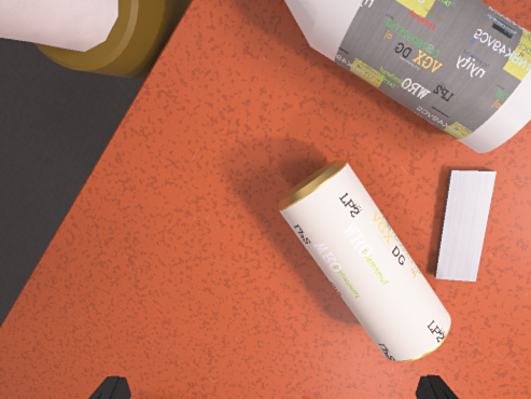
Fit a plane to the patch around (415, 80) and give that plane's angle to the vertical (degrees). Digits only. 50
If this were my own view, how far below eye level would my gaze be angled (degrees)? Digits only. 72
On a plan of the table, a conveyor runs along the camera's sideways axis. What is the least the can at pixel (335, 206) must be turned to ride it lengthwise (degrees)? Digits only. 53
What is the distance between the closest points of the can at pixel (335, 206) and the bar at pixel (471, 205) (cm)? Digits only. 1.1
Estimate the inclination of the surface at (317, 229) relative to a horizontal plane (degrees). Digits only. 17
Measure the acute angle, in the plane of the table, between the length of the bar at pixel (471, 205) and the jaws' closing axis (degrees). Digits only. 90
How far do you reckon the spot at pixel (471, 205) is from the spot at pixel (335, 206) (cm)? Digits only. 9.9
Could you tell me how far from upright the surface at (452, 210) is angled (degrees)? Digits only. 90
